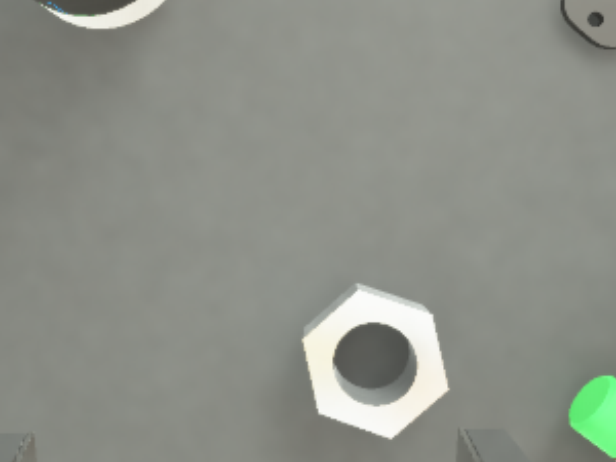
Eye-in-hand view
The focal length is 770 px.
Between the spot at pixel (x=280, y=118) and the nut near (x=374, y=401), the distance is 0.078 m.
From the lens, the nut near (x=374, y=401) is about 0.199 m away.
In this image, the depth of the spot at pixel (x=292, y=331) is roughly 0.211 m.
distance from the spot at pixel (x=187, y=442) to the spot at pixel (x=292, y=331) is roughly 0.042 m
The camera sees the spot at pixel (x=553, y=19) at a depth of 0.206 m.
The distance from the spot at pixel (x=107, y=126) to the spot at pixel (x=553, y=19) is 0.123 m.
Seen from the camera, the spot at pixel (x=378, y=391) lies at a depth of 0.208 m.
